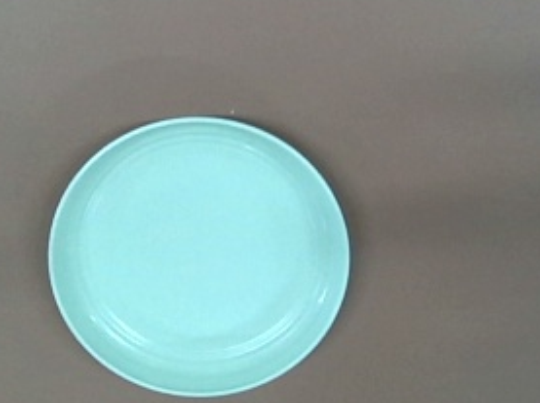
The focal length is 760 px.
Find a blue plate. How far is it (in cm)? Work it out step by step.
Pixel: (201, 250)
Opposite edges: (47, 256), (347, 256)
Span in the image = 347 - 47 = 300 px
True span: about 19.5 cm
Depth = focal length * true span / span in the image = 760 * 19.5 / 300 = 49.4 cm
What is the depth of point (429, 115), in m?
0.493
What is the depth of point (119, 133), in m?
0.495
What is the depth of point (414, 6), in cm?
47.6
